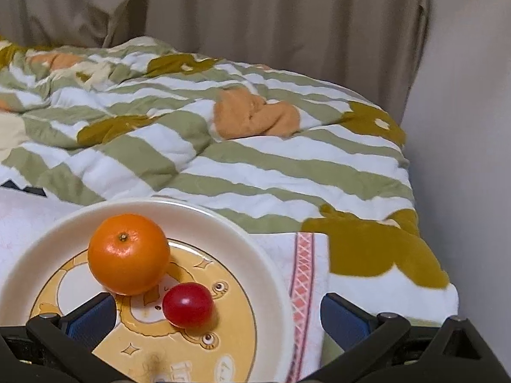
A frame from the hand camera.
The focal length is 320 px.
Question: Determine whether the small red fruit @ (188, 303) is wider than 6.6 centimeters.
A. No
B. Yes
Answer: A

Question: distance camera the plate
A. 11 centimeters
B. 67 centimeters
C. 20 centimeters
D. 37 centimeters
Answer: C

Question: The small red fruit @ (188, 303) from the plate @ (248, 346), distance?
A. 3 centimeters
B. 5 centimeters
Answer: B

